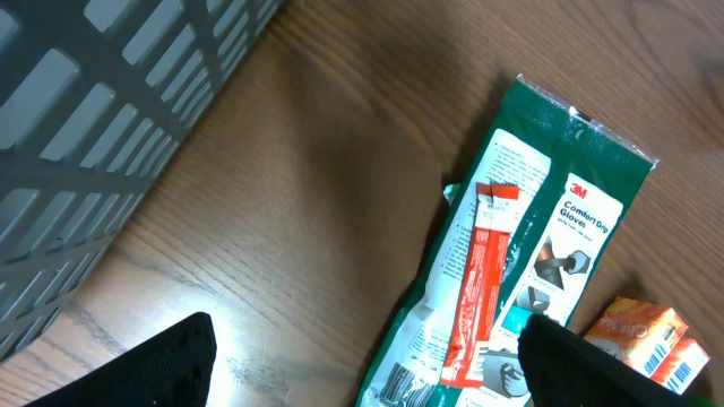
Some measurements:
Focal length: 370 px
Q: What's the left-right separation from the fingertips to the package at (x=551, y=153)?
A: right 14.1 centimeters
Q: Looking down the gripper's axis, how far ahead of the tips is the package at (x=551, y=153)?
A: 19.5 centimeters
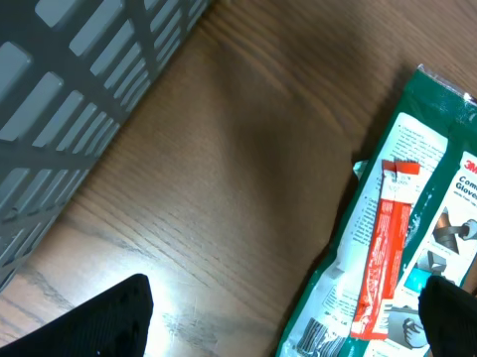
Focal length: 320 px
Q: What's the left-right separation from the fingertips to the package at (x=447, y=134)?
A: right 14.1 centimeters
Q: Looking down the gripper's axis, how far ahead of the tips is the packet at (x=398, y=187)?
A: 16.7 centimeters
